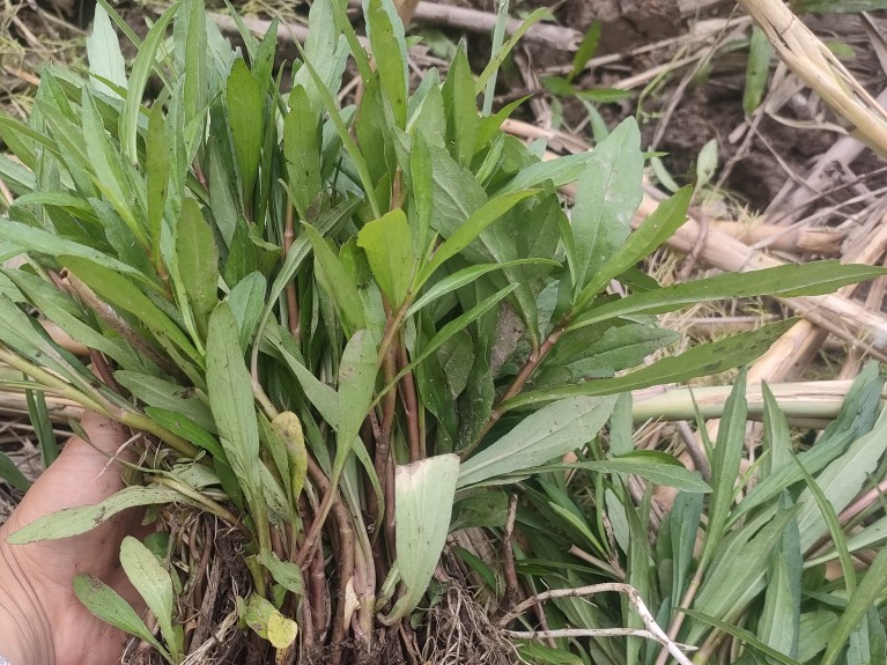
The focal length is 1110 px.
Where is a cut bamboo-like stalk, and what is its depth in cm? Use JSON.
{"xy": [716, 397], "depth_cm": 68.1}
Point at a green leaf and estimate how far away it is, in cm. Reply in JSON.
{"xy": [670, 368], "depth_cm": 47.7}
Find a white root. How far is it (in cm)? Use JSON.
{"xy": [643, 618], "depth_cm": 50.7}
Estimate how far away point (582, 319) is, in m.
0.48
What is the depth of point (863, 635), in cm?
57.4
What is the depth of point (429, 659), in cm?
55.0
